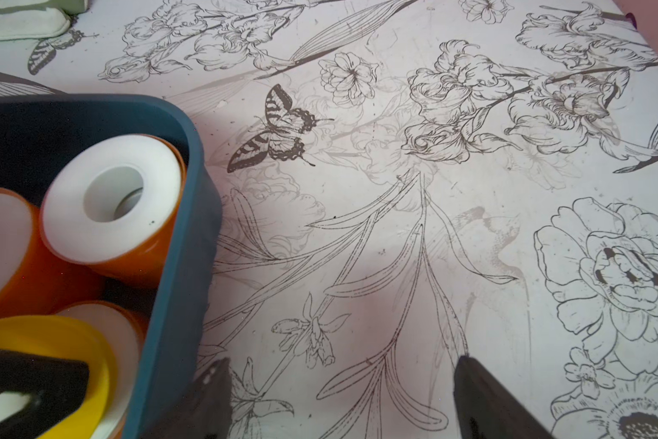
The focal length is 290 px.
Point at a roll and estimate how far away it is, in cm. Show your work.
Location: (110, 202)
Endpoints: (93, 269), (130, 135)
Size in pixels = sqrt((130 - 93)^2 + (269 - 135)^2) = 139 px
Real size ≈ 7.0 cm
Distance from the camera = focal length * real size / size in pixels = 290 * 7.0 / 139 = 14.6 cm
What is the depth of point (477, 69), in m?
0.267
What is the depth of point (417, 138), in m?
0.234
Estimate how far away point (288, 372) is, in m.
0.164
